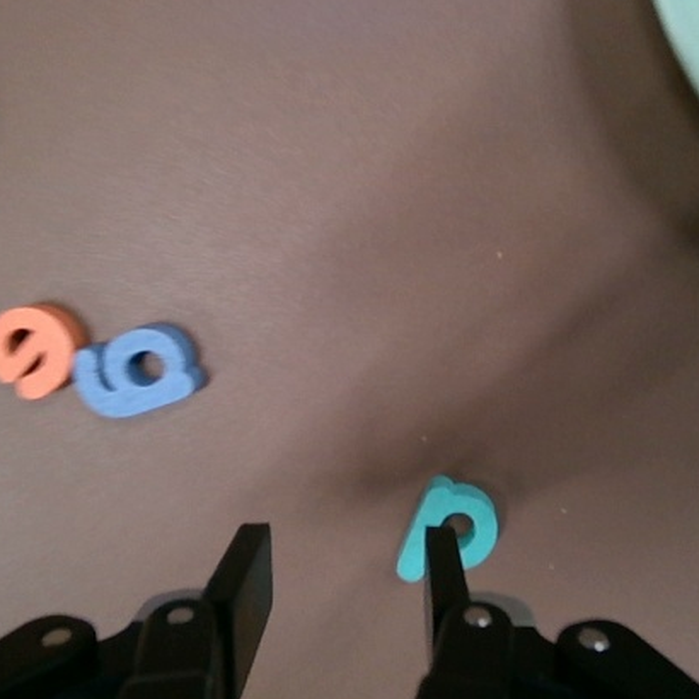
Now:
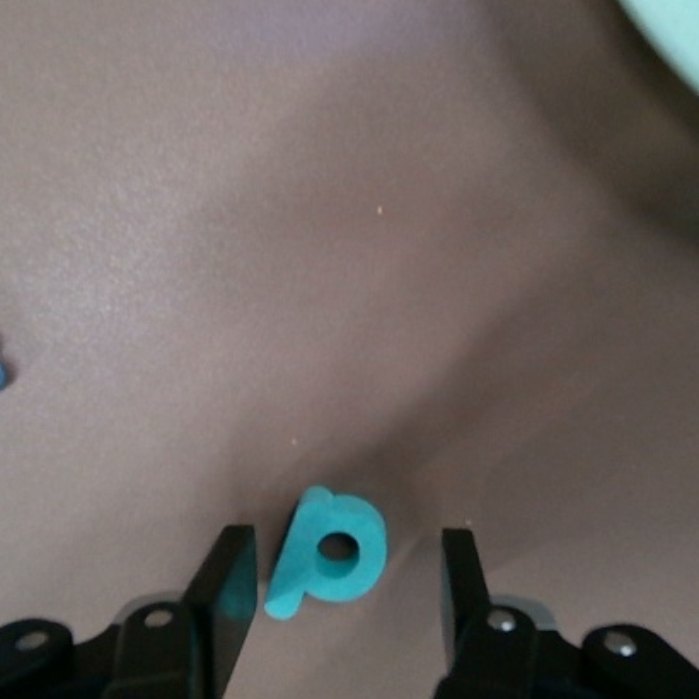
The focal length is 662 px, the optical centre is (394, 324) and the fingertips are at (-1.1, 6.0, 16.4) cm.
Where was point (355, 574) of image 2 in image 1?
[472, 547]
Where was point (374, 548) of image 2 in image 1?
[486, 527]
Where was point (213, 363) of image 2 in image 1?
[352, 370]
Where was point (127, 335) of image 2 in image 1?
[289, 346]
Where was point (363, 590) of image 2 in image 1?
[479, 561]
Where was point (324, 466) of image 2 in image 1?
[448, 459]
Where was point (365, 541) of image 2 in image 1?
[480, 521]
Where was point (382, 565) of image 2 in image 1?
[494, 540]
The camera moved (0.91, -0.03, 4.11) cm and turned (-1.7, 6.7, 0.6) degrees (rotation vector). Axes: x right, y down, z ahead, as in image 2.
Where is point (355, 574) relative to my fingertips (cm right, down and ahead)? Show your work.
Match in image 1: (472, 547)
Lens distortion: small
With the camera's turn undone = (472, 547) rotated by (1.7, -6.7, -0.6) degrees = (396, 523)
Parallax in y = 523 - 574 = -51 px
Pixels from centre = 523 - 324 = 199 px
Depth = (focal length × move down - pixels from centre × move ahead) / parallax = (662 × (-0.03) - 199 × 4.11) / (-51) = (-19.86 - 817.89) / (-51) = -837.75 / (-51) = 16.4 cm
Right of the camera = (x - centre x) × depth / focal length = (355 - 394) × 16.4 / 662 = -1.0 cm
Down from the camera = (y - centre y) × depth / focal length = (574 - 324) × 16.4 / 662 = 6.2 cm
From the fingertips = (right, down, depth) - fingertips = (-1.0, 6.2, 16.4) - (-1.1, 6.0, 16.4) = (0.1, 0.2, 0.0) cm
Between the fingers? yes
